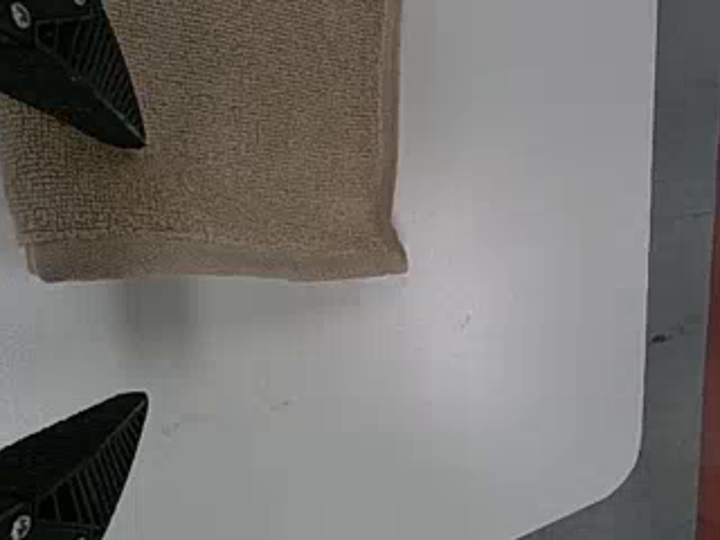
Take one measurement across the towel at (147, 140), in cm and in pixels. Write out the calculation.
Physical size ≈ 15.9 cm
Endpoints: (1, 140), (397, 140)
Size in the image = 397 - 1 = 396 px
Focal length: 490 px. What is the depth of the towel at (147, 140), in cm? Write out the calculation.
Distance from the camera = focal length · physical size / size in the image = 490 · 15.9 / 396 = 19.7 cm
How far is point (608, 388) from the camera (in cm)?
34.0
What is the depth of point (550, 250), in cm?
30.1
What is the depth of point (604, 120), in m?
0.306
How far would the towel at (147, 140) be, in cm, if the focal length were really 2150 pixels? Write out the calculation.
Distance from the camera = focal length · physical size / size in the image = 2150 · 15.9 / 396 = 86.3 cm
